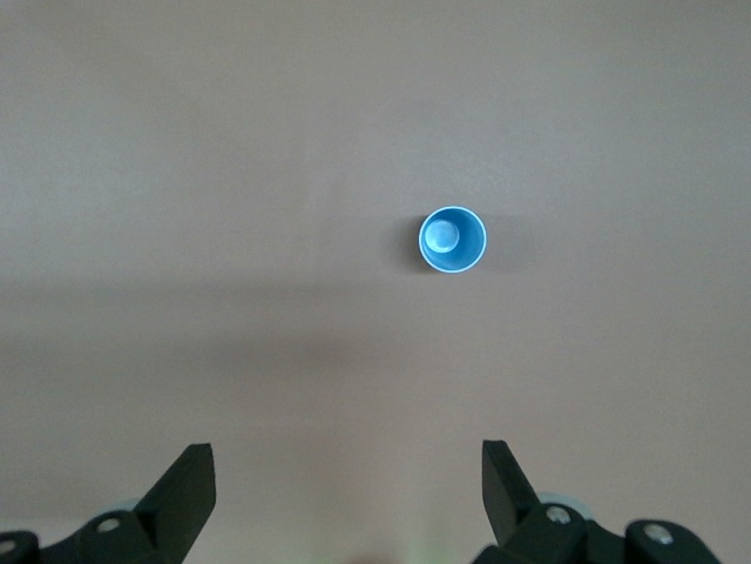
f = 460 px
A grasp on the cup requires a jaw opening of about 9.0cm.
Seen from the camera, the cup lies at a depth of 62.5cm.
